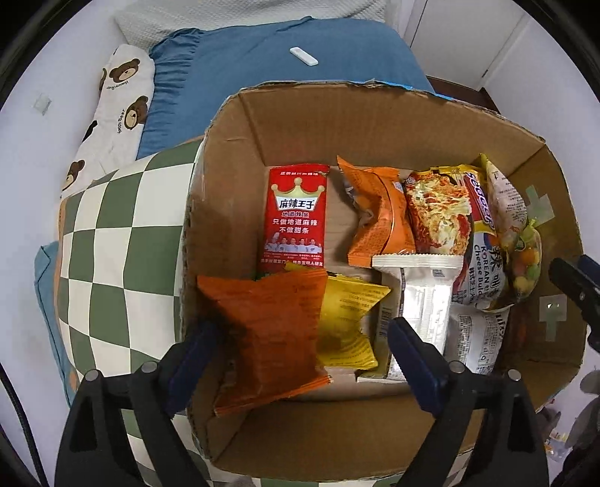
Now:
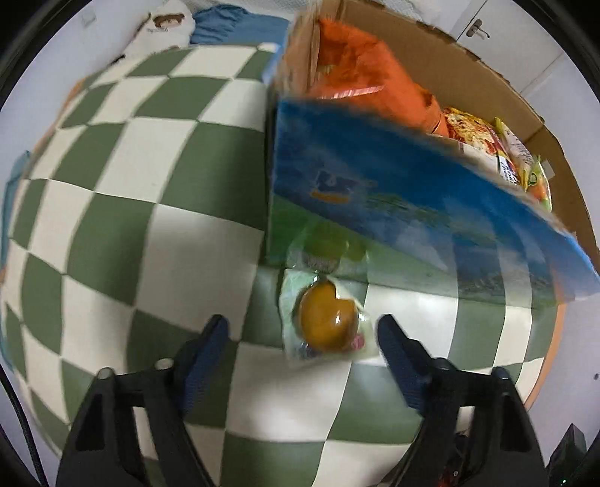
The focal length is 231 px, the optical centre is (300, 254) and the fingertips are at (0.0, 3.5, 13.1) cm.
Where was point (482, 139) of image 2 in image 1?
[453, 218]
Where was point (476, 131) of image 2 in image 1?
[448, 205]
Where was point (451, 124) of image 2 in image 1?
[415, 206]
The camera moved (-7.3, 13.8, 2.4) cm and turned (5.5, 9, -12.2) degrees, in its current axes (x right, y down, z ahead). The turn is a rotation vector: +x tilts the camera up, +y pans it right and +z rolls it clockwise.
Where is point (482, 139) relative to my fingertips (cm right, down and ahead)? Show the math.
In image 1: (453, 218)
Lens distortion: too large to triangulate
Estimated depth ~ 16.1 cm
Right of the camera ~ 18.9 cm
Down from the camera ~ -11.9 cm
From the fingertips = (right, down, depth) - fingertips = (18.9, -11.9, 16.1) - (0.0, 3.5, 13.1) = (18.9, -15.4, 3.0) cm
Between the fingers? no
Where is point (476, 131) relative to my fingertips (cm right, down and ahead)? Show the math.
In image 1: (448, 205)
Lens distortion: too large to triangulate
Estimated depth ~ 16.7 cm
Right of the camera ~ 18.9 cm
Down from the camera ~ -13.2 cm
From the fingertips = (right, down, depth) - fingertips = (18.9, -13.2, 16.7) - (0.0, 3.5, 13.1) = (18.9, -16.7, 3.6) cm
Between the fingers? no
